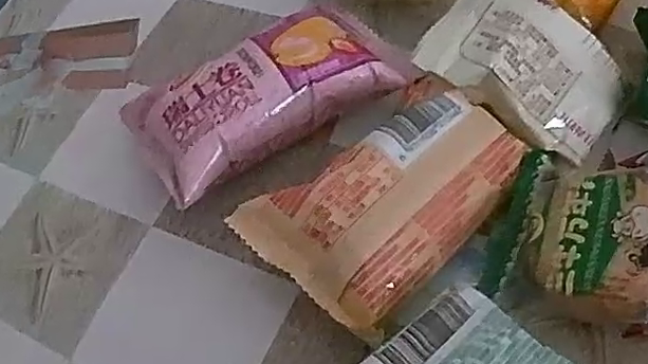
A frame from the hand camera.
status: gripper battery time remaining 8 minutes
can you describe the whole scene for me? several wrapped snack packets are lying on a checked surface in grey and white. there's a pink one, an orange-tan one with a brick pattern, a whitish one and a green one with a cartoon figure. the left side is mostly clear, with a starfish-like design showing on one of the grey squares.
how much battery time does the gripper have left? the gripper has 8 minutes of battery time left.
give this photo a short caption colourful snack packets scattered on a checked surface.
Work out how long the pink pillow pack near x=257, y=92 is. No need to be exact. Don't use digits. ten centimetres
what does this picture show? it shows a handful of packaged snacks in different coloured wrappers on a grey and white checked surface.
